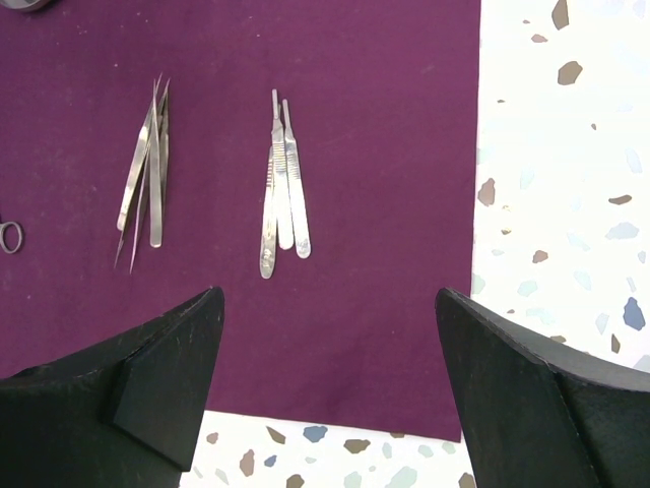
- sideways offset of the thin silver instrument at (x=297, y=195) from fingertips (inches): 1 left
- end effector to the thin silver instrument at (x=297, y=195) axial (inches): 6
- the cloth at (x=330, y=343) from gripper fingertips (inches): 6
